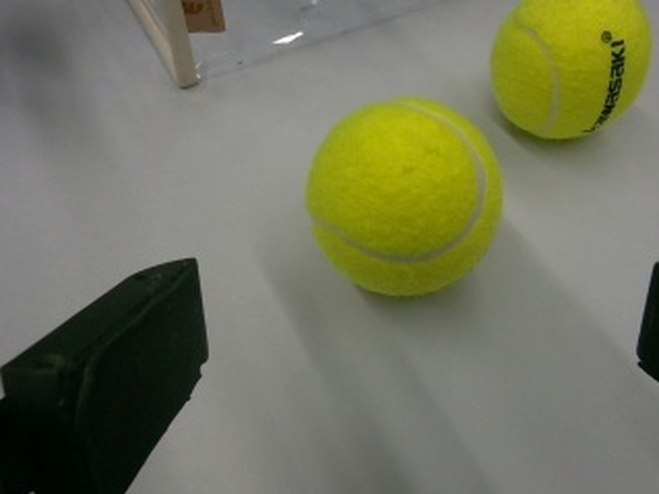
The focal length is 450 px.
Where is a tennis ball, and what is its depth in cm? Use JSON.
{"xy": [403, 189], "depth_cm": 12.3}
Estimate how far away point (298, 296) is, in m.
0.172
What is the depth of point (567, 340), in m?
0.164
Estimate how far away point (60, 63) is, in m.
0.246
